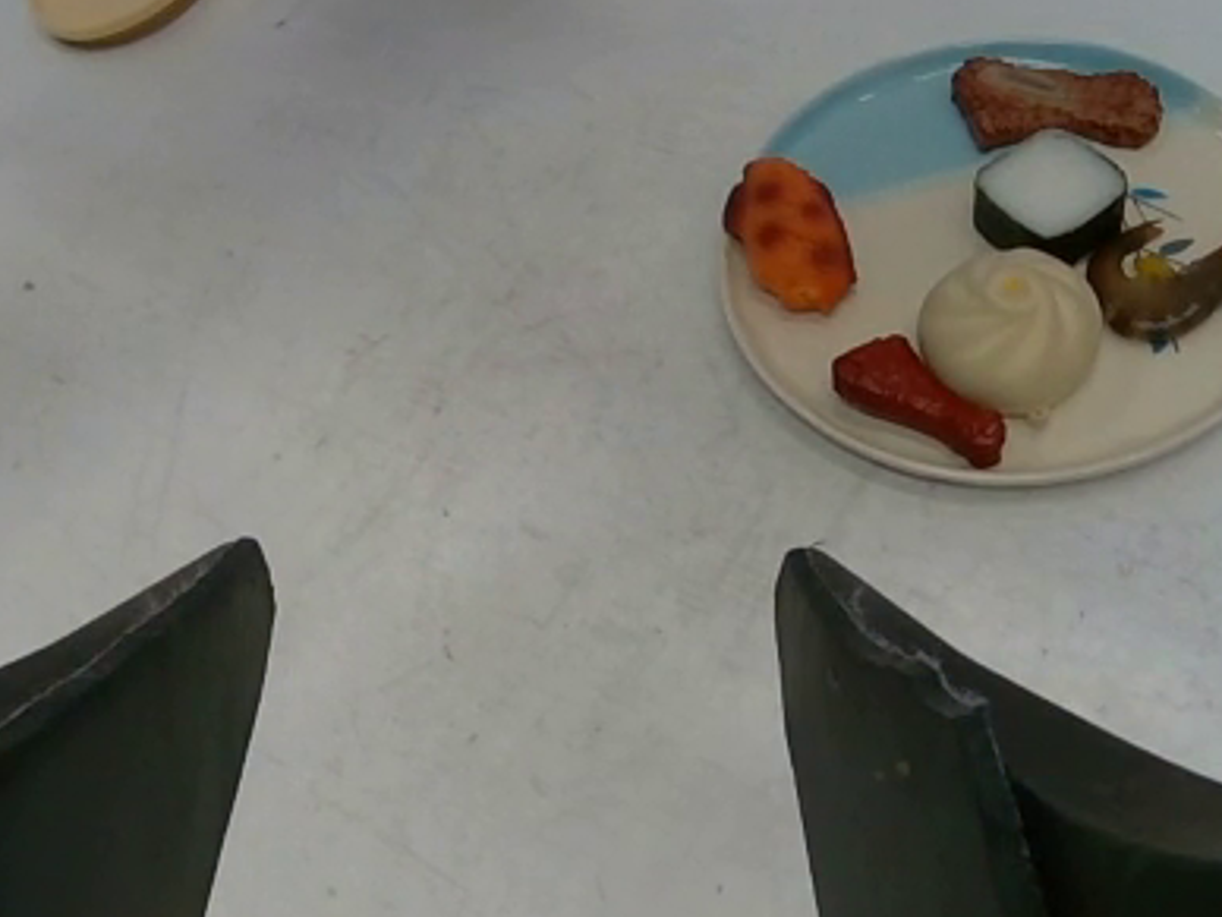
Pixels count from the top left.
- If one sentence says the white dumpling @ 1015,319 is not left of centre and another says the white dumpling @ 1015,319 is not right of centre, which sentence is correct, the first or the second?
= the first
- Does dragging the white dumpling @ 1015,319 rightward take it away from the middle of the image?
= yes
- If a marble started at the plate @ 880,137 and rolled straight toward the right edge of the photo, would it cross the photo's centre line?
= no
